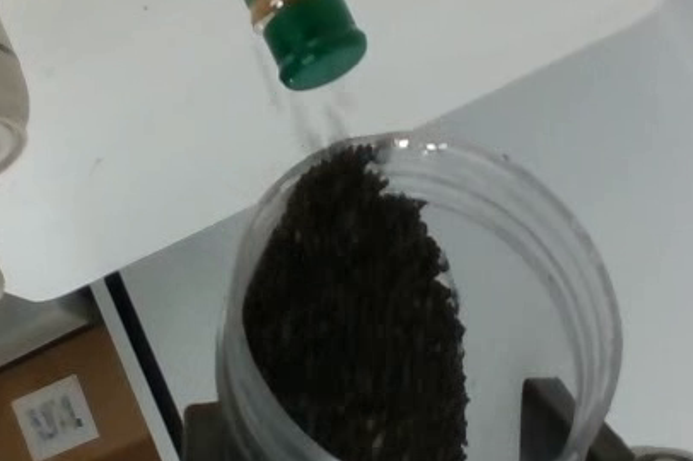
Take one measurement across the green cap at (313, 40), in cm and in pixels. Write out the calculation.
Actual span ≈ 3.2 cm
Opposite edges: (275, 56), (356, 24)
Span in the image = √((356 − 275)² + (56 − 24)²) = 87 px
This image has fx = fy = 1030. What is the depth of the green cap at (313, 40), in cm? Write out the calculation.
Depth = focal length × actual span / span in the image = 1030 × 3.2 / 87 = 37.9 cm
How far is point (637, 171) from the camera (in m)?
1.038
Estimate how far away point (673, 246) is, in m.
1.028
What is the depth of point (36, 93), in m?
0.545
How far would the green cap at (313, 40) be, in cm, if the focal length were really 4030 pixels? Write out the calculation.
Depth = focal length × actual span / span in the image = 4030 × 3.2 / 87 = 148.2 cm
